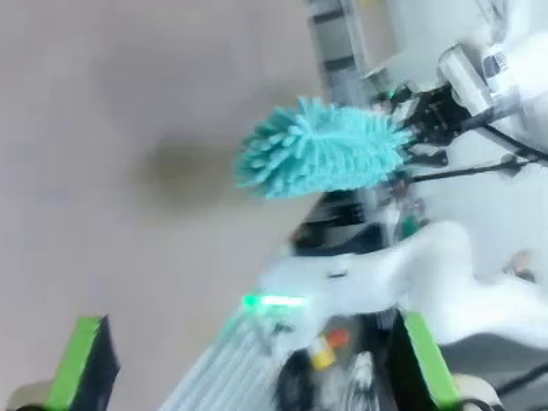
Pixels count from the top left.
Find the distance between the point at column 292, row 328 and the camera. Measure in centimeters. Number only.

94.8

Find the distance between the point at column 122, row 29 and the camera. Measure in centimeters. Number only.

43.0

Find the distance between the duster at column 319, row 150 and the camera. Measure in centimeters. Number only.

41.9

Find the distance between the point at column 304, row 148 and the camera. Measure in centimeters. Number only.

40.7

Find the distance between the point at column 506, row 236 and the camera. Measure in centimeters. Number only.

346.9

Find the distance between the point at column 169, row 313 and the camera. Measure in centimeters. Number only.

45.6

